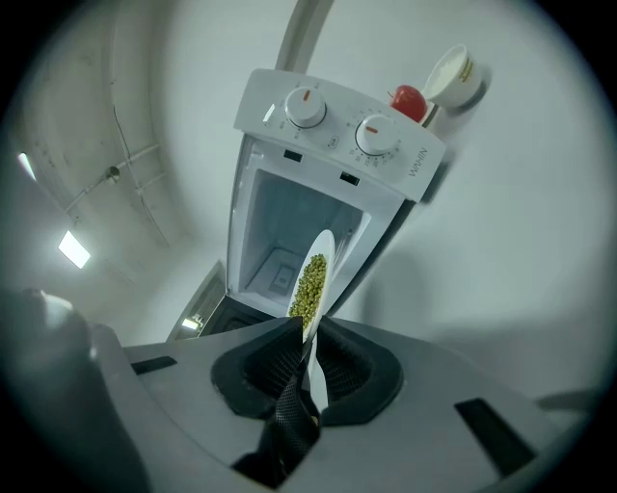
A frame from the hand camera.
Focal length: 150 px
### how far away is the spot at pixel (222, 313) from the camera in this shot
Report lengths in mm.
278 mm.

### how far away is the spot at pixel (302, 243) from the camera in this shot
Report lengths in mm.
533 mm.

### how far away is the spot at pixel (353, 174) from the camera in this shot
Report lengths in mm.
172 mm.

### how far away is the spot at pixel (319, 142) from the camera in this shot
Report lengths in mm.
135 mm.

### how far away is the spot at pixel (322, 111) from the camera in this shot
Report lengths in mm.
114 mm.

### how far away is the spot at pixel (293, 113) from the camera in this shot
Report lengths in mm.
113 mm.

